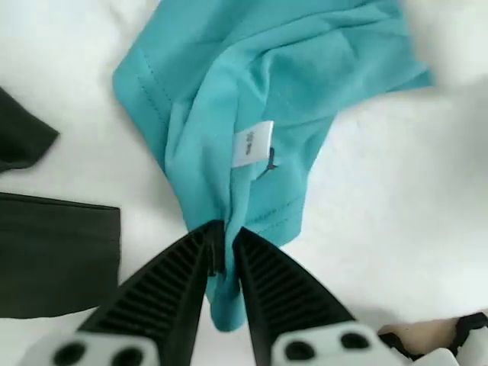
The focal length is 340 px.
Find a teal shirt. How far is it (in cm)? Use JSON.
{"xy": [290, 85], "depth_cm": 15.5}
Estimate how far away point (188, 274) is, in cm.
10.3
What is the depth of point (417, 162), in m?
0.176
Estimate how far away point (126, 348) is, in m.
0.072
